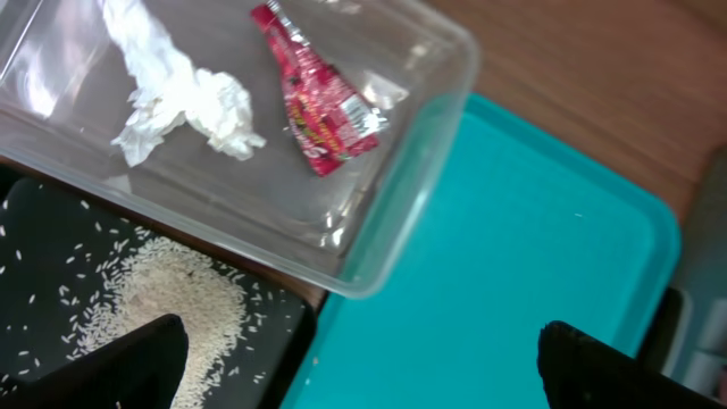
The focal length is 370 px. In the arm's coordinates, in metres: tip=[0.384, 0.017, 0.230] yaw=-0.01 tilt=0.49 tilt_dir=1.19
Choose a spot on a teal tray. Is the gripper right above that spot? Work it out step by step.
Teal tray: pixel (543, 243)
Where the gripper would land: (312, 244)
Gap right in the image ≈ 0.226 m
Gap up in the image ≈ -0.001 m
Image right, in the arm's axes = (cos(yaw), sin(yaw)) = (cos(-0.01), sin(-0.01)) = (1.000, -0.010)
Image up, in the arm's axes = (-sin(yaw), cos(yaw)) = (0.010, 1.000)
Move = gap right × image right + gap up × image up = 0.226 × (1.000, -0.010) + (-0.001) × (0.010, 1.000) = (0.226, -0.003) m
Goal = tip + move = (0.384, 0.017) + (0.226, -0.003) = (0.610, 0.014) m
Length of the move = √(0.226² + (-0.003)²) = 0.226 m
Lined up (within 0.02 m)? 0.226 ≥ 0.02, so no
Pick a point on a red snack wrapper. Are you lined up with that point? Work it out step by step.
Red snack wrapper: pixel (336, 124)
Where the gripper would land: (312, 244)
Gap right in the image ≈ 0.017 m
Gap up in the image ≈ 0.100 m
Image right, in the arm's axes = (cos(yaw), sin(yaw)) = (cos(-0.01), sin(-0.01)) = (1.000, -0.010)
Image up, in the arm's axes = (-sin(yaw), cos(yaw)) = (0.010, 1.000)
Move = gap right × image right + gap up × image up = 0.017 × (1.000, -0.010) + 0.100 × (0.010, 1.000) = (0.018, 0.100) m
Goal = tip + move = (0.384, 0.017) + (0.018, 0.100) = (0.402, 0.117) m
Length of the move = √(0.018² + 0.100²) = 0.102 m
Lined up (within 0.02 m)? 0.102 ≥ 0.02, so no
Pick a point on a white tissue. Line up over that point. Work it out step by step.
White tissue: pixel (183, 94)
Where the gripper would land: (312, 244)
Gap right in the image ≈ -0.093 m
Gap up in the image ≈ 0.111 m
Image right, in the arm's axes = (cos(yaw), sin(yaw)) = (cos(-0.01), sin(-0.01)) = (1.000, -0.010)
Image up, in the arm's axes = (-sin(yaw), cos(yaw)) = (0.010, 1.000)
Move = gap right × image right + gap up × image up = -0.093 × (1.000, -0.010) + 0.111 × (0.010, 1.000) = (-0.092, 0.112) m
Goal = tip + move = (0.384, 0.017) + (-0.092, 0.112) = (0.292, 0.129) m
Length of the move = √((-0.092)² + 0.112²) = 0.145 m
Lined up to begin with (within 0.02 m)? 0.145 ≥ 0.02, so no
